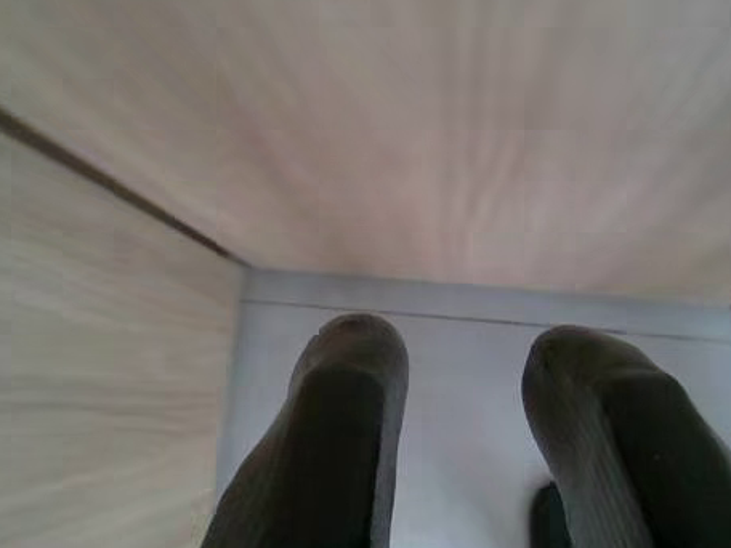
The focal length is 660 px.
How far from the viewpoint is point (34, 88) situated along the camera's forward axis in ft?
0.97

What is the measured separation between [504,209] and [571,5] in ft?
0.69

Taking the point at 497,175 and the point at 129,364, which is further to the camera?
the point at 129,364

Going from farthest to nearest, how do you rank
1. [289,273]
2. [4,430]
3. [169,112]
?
[289,273], [4,430], [169,112]

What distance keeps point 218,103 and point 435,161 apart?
0.10 metres

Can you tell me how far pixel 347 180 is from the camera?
0.36 metres

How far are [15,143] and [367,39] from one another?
0.683ft

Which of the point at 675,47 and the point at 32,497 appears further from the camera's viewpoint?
the point at 32,497

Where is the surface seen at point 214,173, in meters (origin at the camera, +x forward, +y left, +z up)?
(0.385, 0.086, 0.057)

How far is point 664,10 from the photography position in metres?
0.17

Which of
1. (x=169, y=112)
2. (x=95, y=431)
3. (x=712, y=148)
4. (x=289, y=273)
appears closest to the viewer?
(x=712, y=148)

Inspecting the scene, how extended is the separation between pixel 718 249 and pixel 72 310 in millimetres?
400

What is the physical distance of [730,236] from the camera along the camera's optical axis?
0.37 meters

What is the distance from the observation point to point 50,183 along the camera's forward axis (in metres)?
0.36

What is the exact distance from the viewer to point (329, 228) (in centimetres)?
48.7

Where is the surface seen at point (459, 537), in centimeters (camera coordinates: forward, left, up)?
(63.0, -9.4, -26.4)

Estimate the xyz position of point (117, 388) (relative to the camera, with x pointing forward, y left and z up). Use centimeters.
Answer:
(44.1, 16.3, -7.6)

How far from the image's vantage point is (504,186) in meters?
0.34

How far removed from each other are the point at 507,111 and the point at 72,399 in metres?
0.30

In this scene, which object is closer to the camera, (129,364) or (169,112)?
(169,112)

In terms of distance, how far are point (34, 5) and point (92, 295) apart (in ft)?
0.70

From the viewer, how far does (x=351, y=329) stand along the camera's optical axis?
0.10 meters

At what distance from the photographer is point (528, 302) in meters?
0.65
